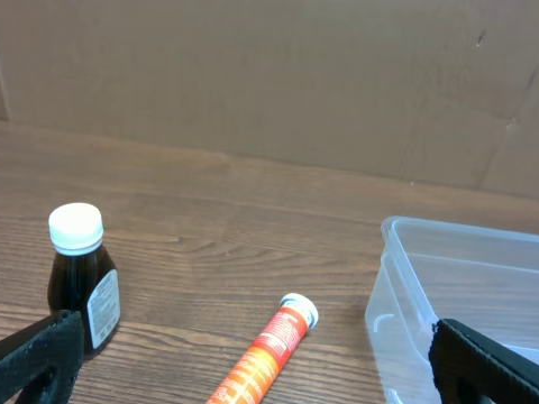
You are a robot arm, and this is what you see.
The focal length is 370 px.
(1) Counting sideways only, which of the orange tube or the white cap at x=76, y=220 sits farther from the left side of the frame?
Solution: the orange tube
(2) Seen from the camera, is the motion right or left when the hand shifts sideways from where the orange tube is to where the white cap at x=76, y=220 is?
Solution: left
